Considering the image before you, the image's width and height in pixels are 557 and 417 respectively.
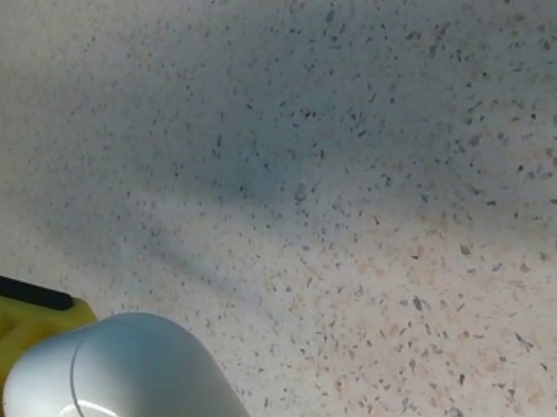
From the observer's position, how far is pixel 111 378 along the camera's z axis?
96 millimetres

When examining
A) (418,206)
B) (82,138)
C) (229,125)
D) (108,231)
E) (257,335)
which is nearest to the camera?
(418,206)

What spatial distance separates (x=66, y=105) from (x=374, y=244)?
0.981 ft

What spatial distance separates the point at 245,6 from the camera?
28.1 centimetres

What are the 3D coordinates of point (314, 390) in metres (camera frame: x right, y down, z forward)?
(0.015, 0.074, 0.238)

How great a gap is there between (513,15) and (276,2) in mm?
116

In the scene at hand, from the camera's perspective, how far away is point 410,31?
208mm

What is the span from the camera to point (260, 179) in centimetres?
26.9

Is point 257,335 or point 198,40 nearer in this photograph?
point 257,335

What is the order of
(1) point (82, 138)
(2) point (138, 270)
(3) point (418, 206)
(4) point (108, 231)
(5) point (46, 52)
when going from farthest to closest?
(5) point (46, 52), (1) point (82, 138), (4) point (108, 231), (2) point (138, 270), (3) point (418, 206)

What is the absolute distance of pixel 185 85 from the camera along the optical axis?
0.318 m

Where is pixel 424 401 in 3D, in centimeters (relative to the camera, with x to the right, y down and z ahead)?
(5.0, 6.6, 19.7)

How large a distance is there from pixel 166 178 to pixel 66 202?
13.5 cm

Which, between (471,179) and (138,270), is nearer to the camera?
(471,179)

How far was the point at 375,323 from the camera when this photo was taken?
0.707ft

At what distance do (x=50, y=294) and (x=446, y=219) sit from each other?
12.1 cm

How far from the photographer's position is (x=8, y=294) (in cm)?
15.7

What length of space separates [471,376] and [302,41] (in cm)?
14.9

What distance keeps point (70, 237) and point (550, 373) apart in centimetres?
34.7

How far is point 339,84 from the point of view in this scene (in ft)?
0.768

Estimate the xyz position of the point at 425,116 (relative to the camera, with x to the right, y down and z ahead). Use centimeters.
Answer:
(5.0, -3.2, 20.2)

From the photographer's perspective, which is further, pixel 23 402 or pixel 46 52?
pixel 46 52

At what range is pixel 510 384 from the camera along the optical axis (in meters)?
0.173
